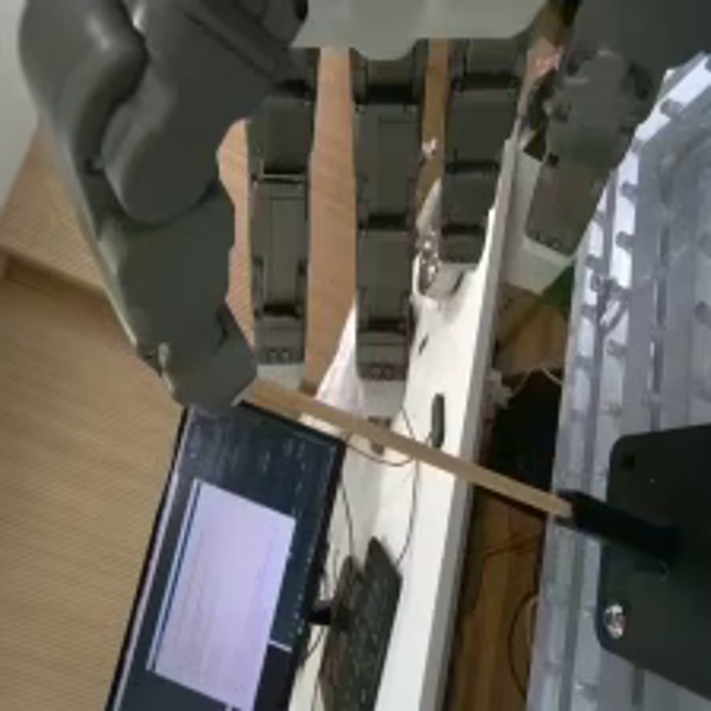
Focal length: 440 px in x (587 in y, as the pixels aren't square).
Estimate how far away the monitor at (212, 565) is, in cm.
83.9
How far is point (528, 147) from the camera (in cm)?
198.4
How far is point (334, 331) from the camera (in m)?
2.530
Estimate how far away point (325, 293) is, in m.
2.562
